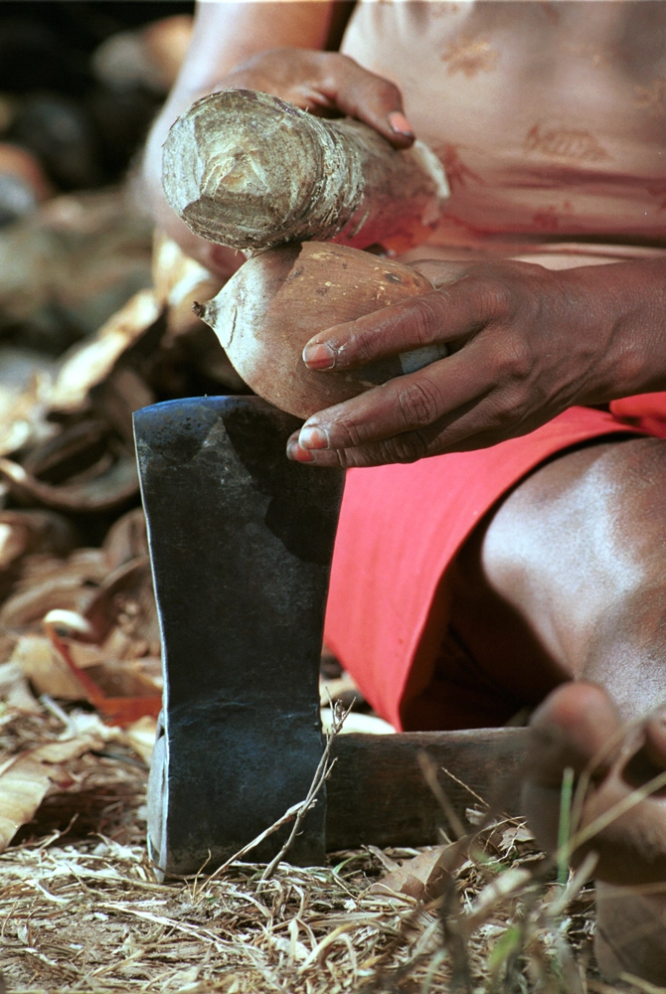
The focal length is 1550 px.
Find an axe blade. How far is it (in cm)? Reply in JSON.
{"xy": [234, 627], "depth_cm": 64.4}
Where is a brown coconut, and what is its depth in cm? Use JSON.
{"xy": [304, 311], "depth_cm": 57.5}
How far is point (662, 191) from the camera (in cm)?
77.3
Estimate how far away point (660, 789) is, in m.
0.508
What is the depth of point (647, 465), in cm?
69.2
